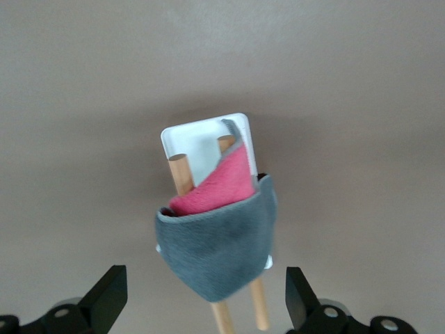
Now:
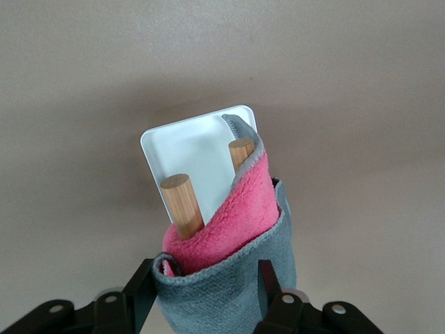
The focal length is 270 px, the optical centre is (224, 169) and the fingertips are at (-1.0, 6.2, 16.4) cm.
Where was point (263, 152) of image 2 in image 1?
[241, 145]
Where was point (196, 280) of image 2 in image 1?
[185, 221]
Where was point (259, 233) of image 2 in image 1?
[234, 201]
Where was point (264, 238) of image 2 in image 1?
[238, 205]
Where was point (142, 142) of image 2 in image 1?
[162, 137]
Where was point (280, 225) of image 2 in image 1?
[253, 199]
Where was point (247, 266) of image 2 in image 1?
[224, 223]
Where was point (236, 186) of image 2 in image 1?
[218, 164]
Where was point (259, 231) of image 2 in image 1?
[234, 199]
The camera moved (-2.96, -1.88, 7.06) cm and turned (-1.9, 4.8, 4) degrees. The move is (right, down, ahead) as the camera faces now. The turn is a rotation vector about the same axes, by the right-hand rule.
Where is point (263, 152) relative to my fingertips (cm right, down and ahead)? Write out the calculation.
Match in image 1: (241, 145)
Lens distortion: small
Without the rotation = (241, 145) rotated by (1.9, -4.8, -4) degrees = (216, 136)
Disparity in x = 216 - 263 = -47 px
Pixels from centre = 216 - 224 = -8 px
Depth = (focal length * move right - pixels from centre * move ahead) / disparity = (270 * (-2.96) - (-8) * 7.06) / (-47) = (-799.2 - (-56.48)) / (-47) = -742.72 / (-47) = 15.8 cm
Right of the camera = (x - centre x) * depth / focal length = (263 - 224) * 15.8 / 270 = 2.3 cm
Down from the camera = (y - centre y) * depth / focal length = (152 - 169) * 15.8 / 270 = -1.0 cm
From the fingertips = (right, down, depth) - fingertips = (2.3, -1.0, 15.8) - (-1.0, 6.2, 16.4) = (3.3, -7.2, -0.6) cm
If I closed now, would that point be between the fingertips? no
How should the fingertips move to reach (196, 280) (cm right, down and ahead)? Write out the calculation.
Match in image 1: (185, 221)
Lens distortion: small
Without the rotation = (185, 221) rotated by (1.9, -4.8, -4) degrees = (165, 216)
Disparity in y = 216 - 280 = -64 px
Pixels from centre = 216 - 169 = 47 px
Depth = (focal length * move down - pixels from centre * move ahead) / disparity = (270 * (-1.88) - 47 * 7.06) / (-64) = (-507.6 - 331.82) / (-64) = -839.42 / (-64) = 13.1 cm
Right of the camera = (x - centre x) * depth / focal length = (196 - 224) * 13.1 / 270 = -1.4 cm
Down from the camera = (y - centre y) * depth / focal length = (280 - 169) * 13.1 / 270 = 5.4 cm
From the fingertips = (right, down, depth) - fingertips = (-1.4, 5.4, 13.1) - (-1.0, 6.2, 16.4) = (-0.4, -0.8, -3.3) cm
If I closed now, would that point be between the fingertips? maybe
